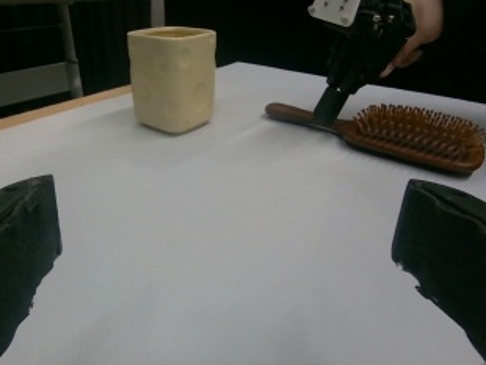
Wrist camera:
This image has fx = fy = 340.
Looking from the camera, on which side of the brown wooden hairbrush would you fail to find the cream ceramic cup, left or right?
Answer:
right
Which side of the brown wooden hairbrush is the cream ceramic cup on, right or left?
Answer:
left
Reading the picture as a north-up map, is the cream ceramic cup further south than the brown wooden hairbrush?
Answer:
no
